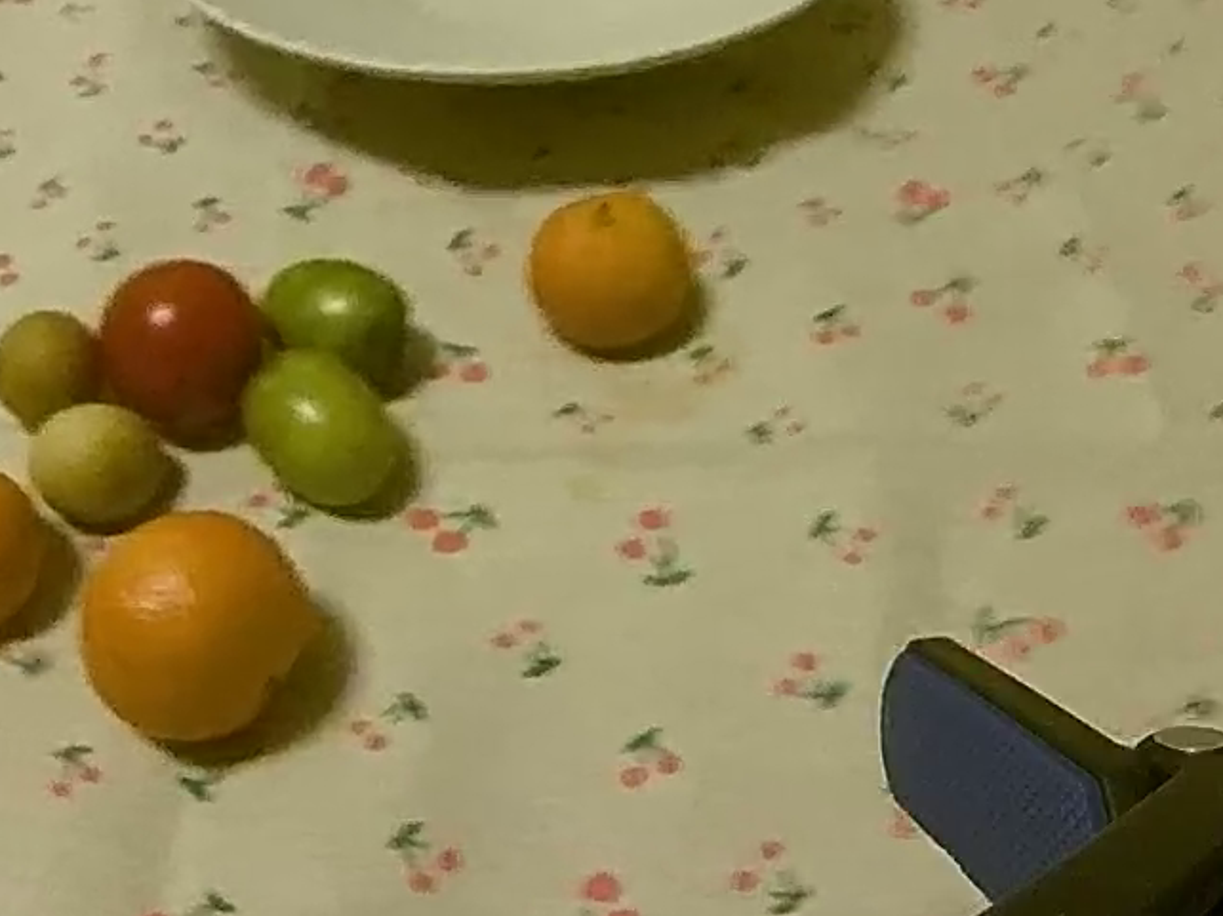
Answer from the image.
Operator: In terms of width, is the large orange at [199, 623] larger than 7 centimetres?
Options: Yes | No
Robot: No
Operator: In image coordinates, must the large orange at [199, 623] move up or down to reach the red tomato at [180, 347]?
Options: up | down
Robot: up
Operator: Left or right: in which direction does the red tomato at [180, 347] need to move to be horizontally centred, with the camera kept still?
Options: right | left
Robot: right
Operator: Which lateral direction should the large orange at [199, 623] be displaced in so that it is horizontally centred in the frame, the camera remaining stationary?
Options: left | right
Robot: right
